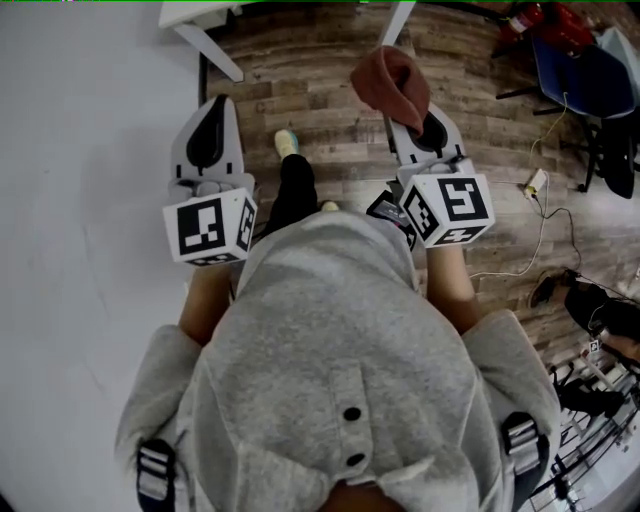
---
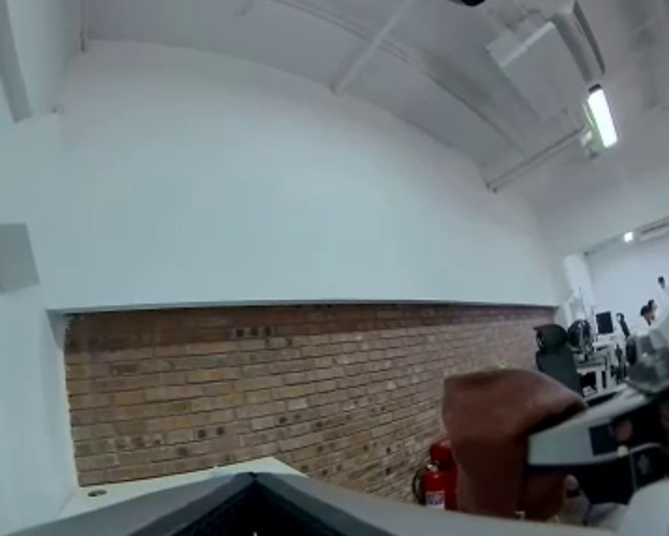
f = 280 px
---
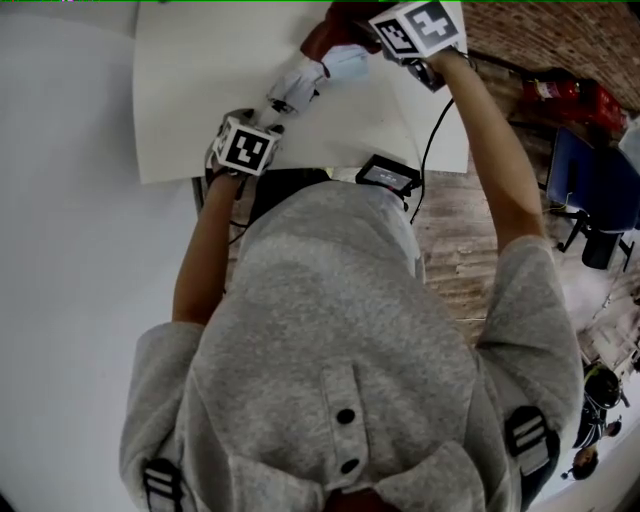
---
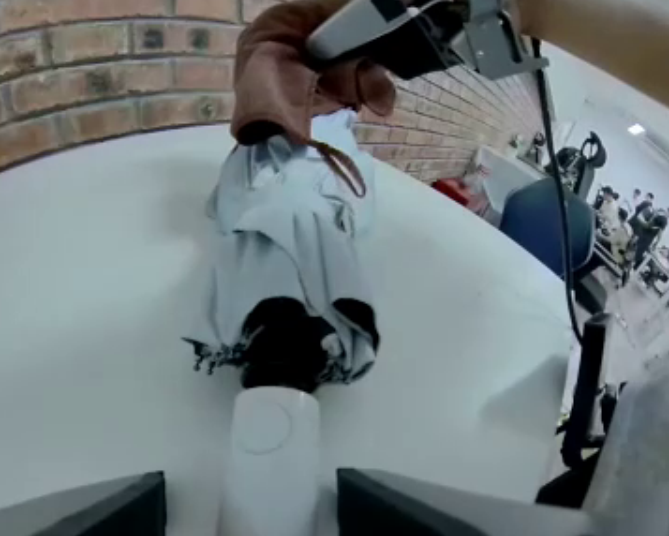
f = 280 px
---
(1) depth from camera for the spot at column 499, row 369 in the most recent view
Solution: 0.194 m
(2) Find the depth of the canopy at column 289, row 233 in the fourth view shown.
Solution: 0.113 m
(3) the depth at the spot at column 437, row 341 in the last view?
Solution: 0.194 m
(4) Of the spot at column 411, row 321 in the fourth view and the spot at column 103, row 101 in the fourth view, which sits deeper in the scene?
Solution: the spot at column 103, row 101 in the fourth view
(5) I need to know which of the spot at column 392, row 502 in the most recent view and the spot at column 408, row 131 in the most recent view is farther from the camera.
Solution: the spot at column 408, row 131 in the most recent view
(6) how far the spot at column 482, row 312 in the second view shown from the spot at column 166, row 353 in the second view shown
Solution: 2.625 m
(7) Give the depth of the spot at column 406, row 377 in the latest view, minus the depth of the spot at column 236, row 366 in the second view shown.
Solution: -0.975 m
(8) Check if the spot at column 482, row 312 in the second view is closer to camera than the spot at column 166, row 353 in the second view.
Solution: no
